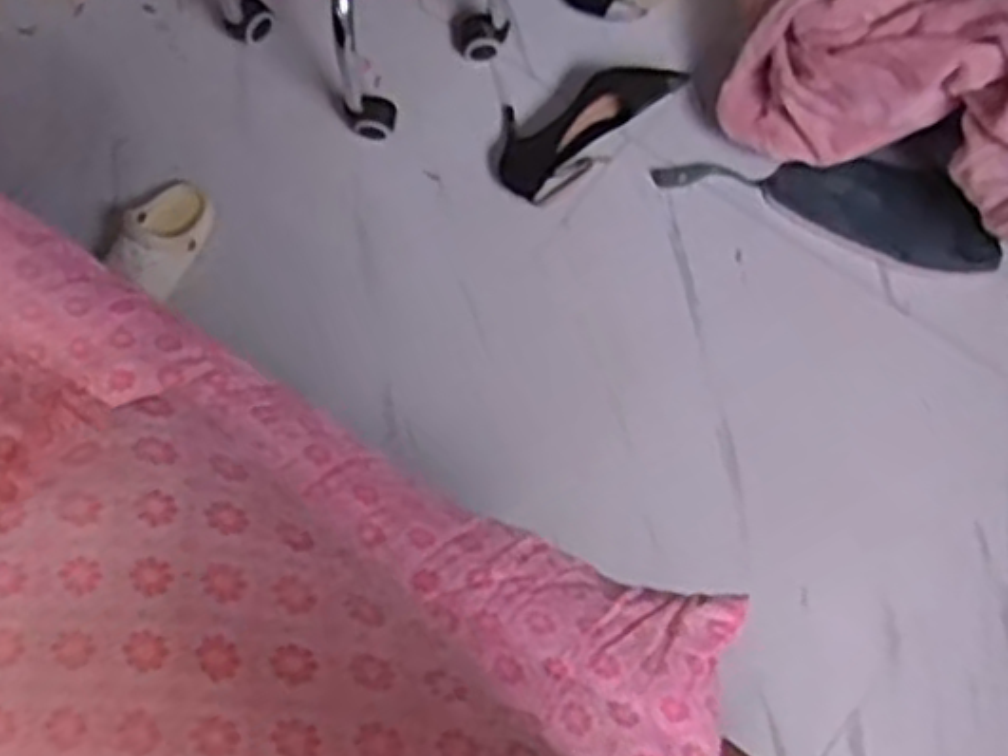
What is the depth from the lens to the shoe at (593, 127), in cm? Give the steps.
Opposite edges: (503, 188), (683, 72)
True size parallel to the image plane: about 28.5 cm
Size in the image = sqrt((683 - 503)^2 + (188 - 72)^2) = 214 px
Focal length: about 1140 px
Depth = focal length * true size / size in the image = 1140 * 28.5 / 214 = 151.8 cm
